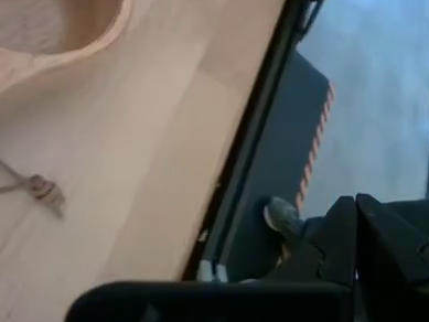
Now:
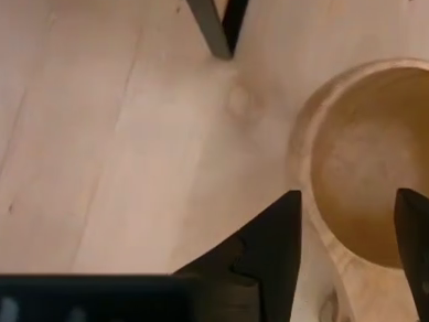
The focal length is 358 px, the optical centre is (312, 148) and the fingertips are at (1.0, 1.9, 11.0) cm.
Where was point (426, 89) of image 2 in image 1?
out of view
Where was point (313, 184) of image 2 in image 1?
out of view
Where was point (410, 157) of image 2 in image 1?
[62, 24]
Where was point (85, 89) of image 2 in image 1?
out of view
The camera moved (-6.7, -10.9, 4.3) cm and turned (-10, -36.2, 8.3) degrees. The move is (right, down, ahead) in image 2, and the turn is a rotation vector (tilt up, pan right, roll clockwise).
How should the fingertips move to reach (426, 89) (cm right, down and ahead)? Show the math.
In image 1: out of view, so can't triangulate
Estimated depth ≈ 15.9 cm
Right of the camera = (x - centre x) · depth / focal length = (426 - 312) · 15.9 / 358 = 5.1 cm
Down from the camera = (y - centre y) · depth / focal length = (89 - 148) · 15.9 / 358 = -2.6 cm
Offset = (right, down, depth) - fingertips = (5.1, -2.6, 15.9) - (1.0, 1.9, 11.0) = (4.1, -4.5, 4.9) cm
Would the fingertips close on that exact spot? no
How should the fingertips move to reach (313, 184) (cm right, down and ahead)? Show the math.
In image 1: out of view, so can't triangulate
Estimated depth ≈ 15.7 cm
Right of the camera = (x - centre x) · depth / focal length = (313 - 312) · 15.7 / 358 = 0.0 cm
Down from the camera = (y - centre y) · depth / focal length = (184 - 148) · 15.7 / 358 = 1.6 cm
Offset = (right, down, depth) - fingertips = (0.0, 1.6, 15.7) - (1.0, 1.9, 11.0) = (-1.0, -0.3, 4.7) cm
Would the fingertips close on that exact spot? no
